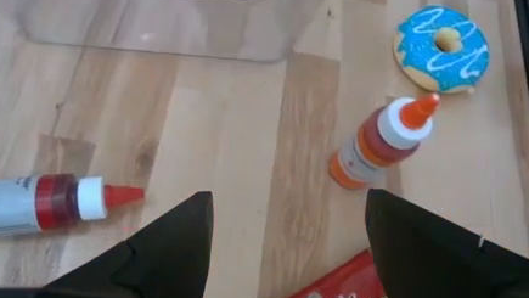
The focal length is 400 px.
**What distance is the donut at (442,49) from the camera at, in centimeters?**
It's 35.0 cm away.

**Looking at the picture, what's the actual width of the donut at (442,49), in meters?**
0.080 m, roughly.

